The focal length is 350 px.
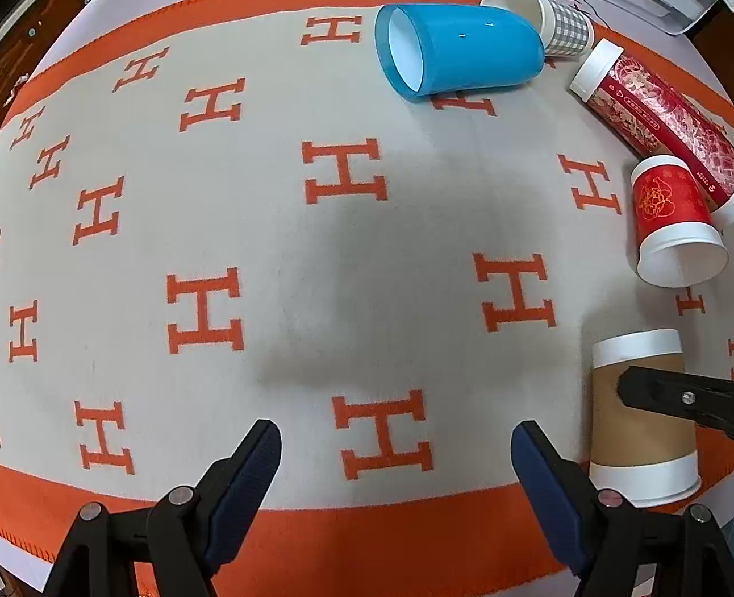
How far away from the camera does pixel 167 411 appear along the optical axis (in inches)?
6.60

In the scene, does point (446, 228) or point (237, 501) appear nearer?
point (237, 501)

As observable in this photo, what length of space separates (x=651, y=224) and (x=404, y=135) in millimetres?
173

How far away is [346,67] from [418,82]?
5.7 centimetres

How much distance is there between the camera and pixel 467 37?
0.538 feet

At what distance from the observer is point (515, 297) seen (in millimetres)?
189

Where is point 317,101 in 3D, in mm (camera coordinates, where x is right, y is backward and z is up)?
(-36, -211, 135)

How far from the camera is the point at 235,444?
0.546 ft

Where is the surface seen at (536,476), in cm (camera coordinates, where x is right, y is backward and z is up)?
(5.0, -8.5, -5.2)

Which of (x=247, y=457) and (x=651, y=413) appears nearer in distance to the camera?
(x=247, y=457)

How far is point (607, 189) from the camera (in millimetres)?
211

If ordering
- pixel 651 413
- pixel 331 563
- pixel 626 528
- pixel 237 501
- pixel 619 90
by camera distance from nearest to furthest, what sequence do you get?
pixel 626 528, pixel 237 501, pixel 651 413, pixel 331 563, pixel 619 90

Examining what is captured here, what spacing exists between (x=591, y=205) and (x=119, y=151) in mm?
349

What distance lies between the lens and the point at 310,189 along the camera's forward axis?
196 mm

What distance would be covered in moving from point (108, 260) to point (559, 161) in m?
0.316

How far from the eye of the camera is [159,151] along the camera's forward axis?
0.200 m

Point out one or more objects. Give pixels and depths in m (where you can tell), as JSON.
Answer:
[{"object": "tall red tube", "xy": [666, 119]}, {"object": "blue cup", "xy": [456, 51], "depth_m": 0.167}, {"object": "orange-and-grey H-pattern cloth", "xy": [280, 244], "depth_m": 0.189}, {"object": "red paper cup", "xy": [675, 222], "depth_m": 0.151}, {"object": "checked paper cup", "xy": [553, 20]}]

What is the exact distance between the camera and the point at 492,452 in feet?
0.561
